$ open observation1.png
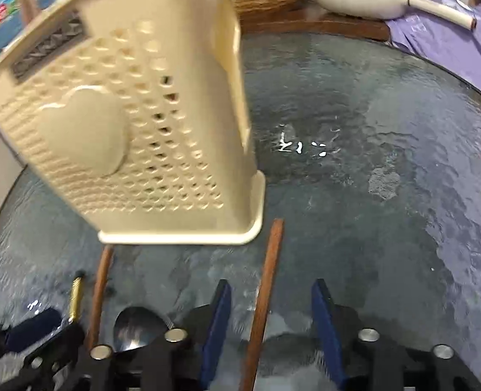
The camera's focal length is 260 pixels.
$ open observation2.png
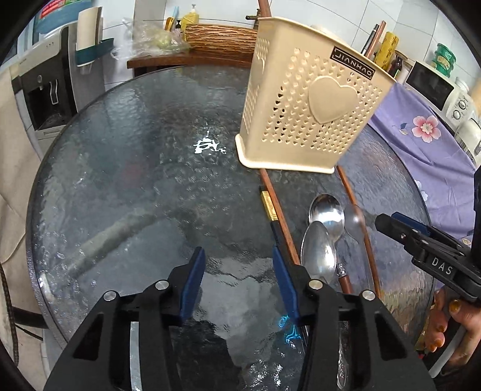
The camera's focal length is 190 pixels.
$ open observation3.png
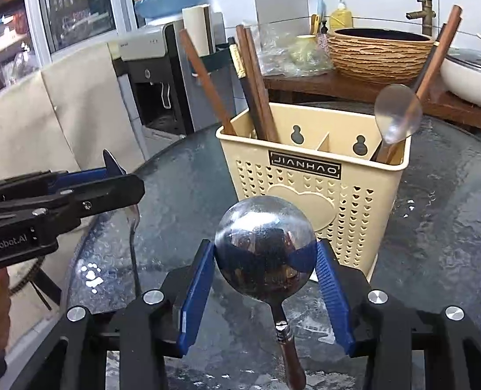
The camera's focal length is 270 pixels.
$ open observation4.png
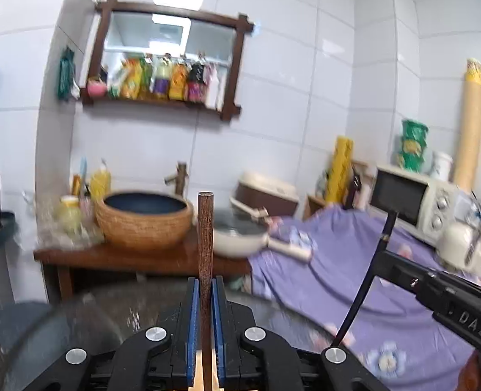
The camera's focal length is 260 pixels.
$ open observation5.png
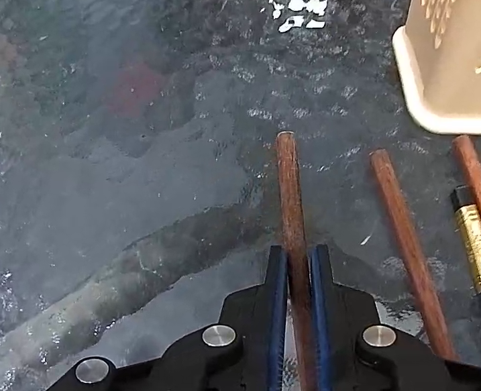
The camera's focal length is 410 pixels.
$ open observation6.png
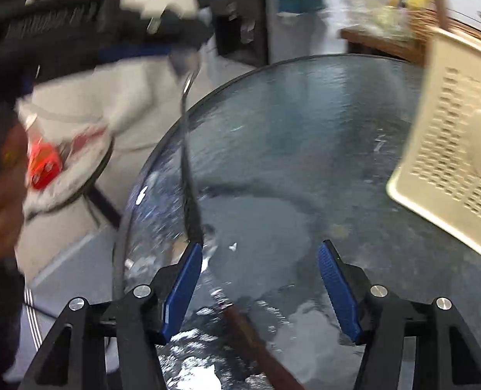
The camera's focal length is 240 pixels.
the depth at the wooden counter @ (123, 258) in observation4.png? Somewhere near 31.0 inches.
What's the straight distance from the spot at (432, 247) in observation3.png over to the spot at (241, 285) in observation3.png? 10.4 inches or so.
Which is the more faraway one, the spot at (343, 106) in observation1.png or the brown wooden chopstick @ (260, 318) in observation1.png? I'd go with the spot at (343, 106) in observation1.png.
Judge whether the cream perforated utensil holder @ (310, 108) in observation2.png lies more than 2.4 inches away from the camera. Yes
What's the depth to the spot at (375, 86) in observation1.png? Depth: 10.6 inches.
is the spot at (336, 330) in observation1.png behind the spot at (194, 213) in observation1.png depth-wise No
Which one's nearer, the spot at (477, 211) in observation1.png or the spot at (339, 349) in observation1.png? Should be the spot at (339, 349) in observation1.png.
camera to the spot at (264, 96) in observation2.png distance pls About 5.3 inches.
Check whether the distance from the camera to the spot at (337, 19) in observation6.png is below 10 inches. No
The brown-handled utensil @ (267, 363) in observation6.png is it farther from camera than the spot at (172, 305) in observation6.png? Yes
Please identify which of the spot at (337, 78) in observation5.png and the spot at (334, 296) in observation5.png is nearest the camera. It's the spot at (334, 296) in observation5.png.
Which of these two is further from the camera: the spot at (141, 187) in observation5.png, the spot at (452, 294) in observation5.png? The farther one is the spot at (141, 187) in observation5.png.
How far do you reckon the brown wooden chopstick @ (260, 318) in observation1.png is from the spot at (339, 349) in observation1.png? approx 2.7 inches
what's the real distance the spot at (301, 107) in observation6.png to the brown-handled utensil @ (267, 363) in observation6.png I'd say 12.0 inches.
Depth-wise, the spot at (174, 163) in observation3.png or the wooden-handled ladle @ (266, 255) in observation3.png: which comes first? That's the wooden-handled ladle @ (266, 255) in observation3.png.
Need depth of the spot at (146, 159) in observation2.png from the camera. Somewhere near 7.3 inches.
